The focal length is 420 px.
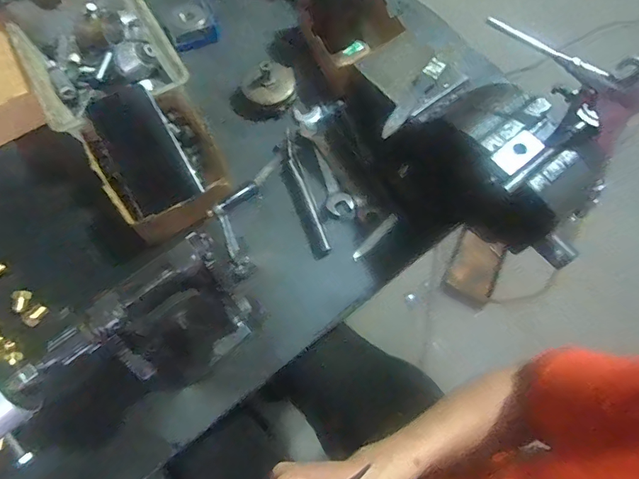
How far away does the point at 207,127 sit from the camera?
1.898 ft

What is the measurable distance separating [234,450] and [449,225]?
368 mm

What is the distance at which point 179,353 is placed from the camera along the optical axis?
443 millimetres

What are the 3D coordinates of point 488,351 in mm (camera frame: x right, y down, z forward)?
(435, 289, 1070)

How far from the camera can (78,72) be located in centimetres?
59.1

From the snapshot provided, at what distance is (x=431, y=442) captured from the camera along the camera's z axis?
371mm

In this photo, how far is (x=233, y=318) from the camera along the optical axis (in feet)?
1.54

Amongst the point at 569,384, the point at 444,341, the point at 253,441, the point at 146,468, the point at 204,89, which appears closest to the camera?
the point at 569,384

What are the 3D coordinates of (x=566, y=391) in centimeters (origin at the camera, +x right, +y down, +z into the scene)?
(20.2, 12.4, 34.0)

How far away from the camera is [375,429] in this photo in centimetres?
45.9

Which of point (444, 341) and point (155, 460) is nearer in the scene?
point (155, 460)

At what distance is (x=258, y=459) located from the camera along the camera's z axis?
49.9 cm

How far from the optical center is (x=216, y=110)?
0.60 meters

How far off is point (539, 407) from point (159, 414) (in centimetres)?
36.3

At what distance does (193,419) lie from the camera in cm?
43.3

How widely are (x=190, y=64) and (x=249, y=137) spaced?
16.3 centimetres

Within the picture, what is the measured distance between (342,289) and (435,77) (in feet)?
0.88

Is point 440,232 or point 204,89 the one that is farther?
point 204,89

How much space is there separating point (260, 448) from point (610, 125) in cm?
52.6

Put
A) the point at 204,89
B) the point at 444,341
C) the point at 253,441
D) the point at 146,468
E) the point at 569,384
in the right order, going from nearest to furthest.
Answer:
the point at 569,384, the point at 146,468, the point at 253,441, the point at 204,89, the point at 444,341

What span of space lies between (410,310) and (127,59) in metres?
0.87

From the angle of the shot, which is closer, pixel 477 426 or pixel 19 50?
pixel 477 426

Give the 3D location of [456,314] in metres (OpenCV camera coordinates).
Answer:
(0.363, 0.200, 1.103)
